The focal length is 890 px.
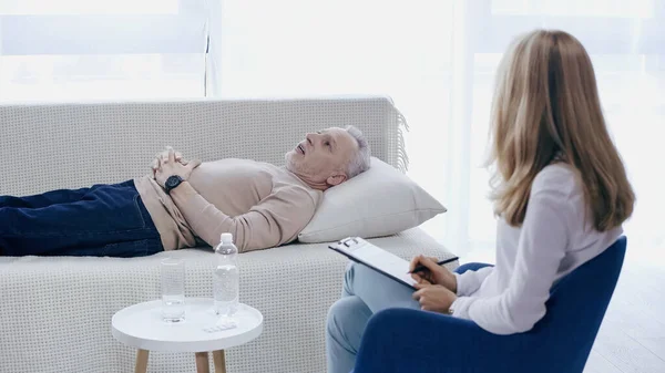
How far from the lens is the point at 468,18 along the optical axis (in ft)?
13.6

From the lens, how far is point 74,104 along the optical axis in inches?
118

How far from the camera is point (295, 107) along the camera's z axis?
10.2 feet

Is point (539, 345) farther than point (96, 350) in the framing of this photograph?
No

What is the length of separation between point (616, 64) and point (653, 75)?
0.68ft

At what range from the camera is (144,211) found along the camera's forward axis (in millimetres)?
2654

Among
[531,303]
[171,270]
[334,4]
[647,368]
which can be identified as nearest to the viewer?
[531,303]

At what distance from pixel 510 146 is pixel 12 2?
2818 millimetres

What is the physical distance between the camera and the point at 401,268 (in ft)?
6.32

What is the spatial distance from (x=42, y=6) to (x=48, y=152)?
1.09m

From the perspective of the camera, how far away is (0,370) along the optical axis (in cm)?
236

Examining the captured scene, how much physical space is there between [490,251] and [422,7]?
49.0 inches

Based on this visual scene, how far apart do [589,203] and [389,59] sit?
272cm

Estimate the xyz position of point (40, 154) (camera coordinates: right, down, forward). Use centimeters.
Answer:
(-96, -11, 294)

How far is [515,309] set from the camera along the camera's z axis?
1.52m

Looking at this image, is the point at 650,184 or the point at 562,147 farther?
the point at 650,184

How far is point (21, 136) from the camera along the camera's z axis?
2936 millimetres

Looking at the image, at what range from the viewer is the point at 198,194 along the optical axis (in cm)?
270

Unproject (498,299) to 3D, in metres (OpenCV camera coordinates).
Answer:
(0.29, 0.20, 1.57)

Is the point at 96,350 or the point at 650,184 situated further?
the point at 650,184

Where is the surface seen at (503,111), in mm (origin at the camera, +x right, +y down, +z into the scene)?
(306, -135, 1596)

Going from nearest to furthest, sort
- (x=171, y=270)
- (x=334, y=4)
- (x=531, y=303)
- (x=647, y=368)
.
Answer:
1. (x=531, y=303)
2. (x=171, y=270)
3. (x=647, y=368)
4. (x=334, y=4)

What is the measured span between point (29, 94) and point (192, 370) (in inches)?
76.1
